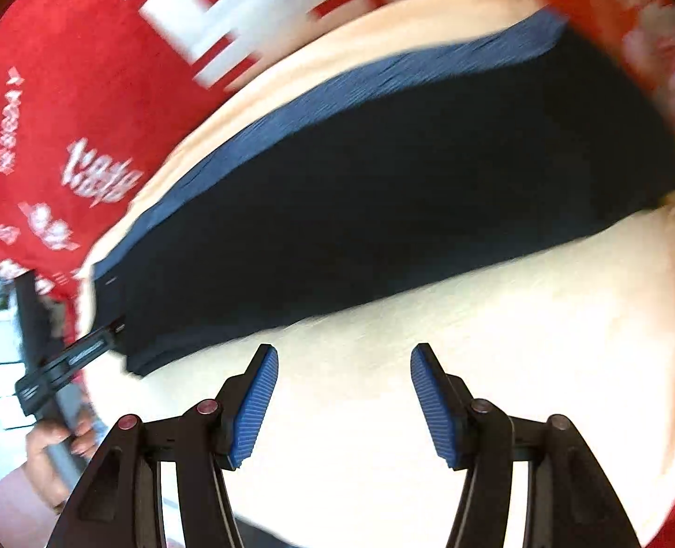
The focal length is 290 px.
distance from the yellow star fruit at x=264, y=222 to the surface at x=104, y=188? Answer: yellow star fruit not found
The cream cloth at x=397, y=379 is how far from the camera? Answer: 15.9cm
What's the length of the vector from the surface at x=553, y=402 to the surface at x=409, y=470? Answer: 9.8cm
